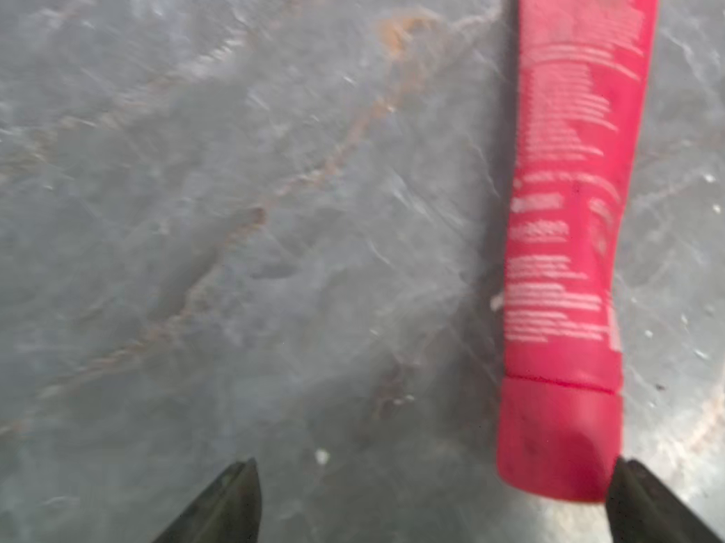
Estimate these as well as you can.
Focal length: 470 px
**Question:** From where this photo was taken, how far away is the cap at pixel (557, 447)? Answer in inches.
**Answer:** Roughly 4.0 in.

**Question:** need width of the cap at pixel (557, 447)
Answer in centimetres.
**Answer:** Roughly 2.7 cm.

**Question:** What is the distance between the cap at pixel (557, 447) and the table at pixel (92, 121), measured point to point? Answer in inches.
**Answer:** Roughly 5.9 in.

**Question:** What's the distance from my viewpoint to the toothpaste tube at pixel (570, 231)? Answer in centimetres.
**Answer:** Roughly 11.6 cm.

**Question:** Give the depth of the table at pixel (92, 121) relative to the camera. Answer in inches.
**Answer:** Roughly 5.4 in.

